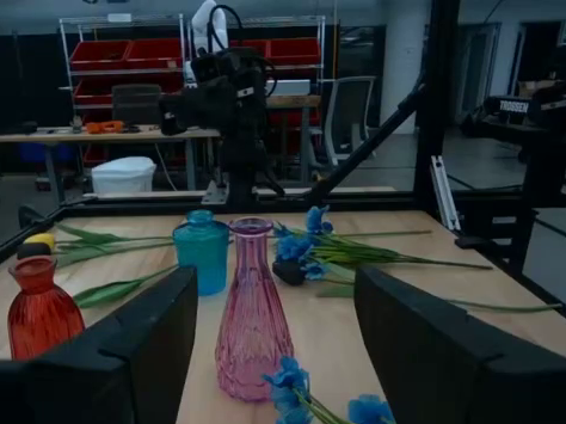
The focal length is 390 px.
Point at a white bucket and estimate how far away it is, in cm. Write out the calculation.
Pixel: (121, 174)
Opposite edges: (92, 177), (153, 173)
Apparent size = √((153 − 92)² + (177 − 173)²) = 61 px
Actual size ≈ 36.1 cm
Depth = focal length × actual size / apparent size = 390 × 36.1 / 61 = 230.8 cm
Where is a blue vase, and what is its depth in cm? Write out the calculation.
Pixel: (201, 237)
Opposite edges: (201, 210), (201, 295)
Apparent size = 295 − 210 = 85 px
Actual size ≈ 10.5 cm
Depth = focal length × actual size / apparent size = 390 × 10.5 / 85 = 48.2 cm
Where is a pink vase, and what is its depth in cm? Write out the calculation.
Pixel: (253, 335)
Opposite edges: (248, 401), (270, 223)
Apparent size = √((270 − 248)² + (401 − 223)²) = 179 px
Actual size ≈ 14.7 cm
Depth = focal length × actual size / apparent size = 390 × 14.7 / 179 = 32.0 cm
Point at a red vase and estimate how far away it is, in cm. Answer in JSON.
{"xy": [44, 312], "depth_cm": 32.7}
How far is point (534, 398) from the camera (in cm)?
4.9
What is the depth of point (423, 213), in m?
0.740
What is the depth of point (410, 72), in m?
5.127
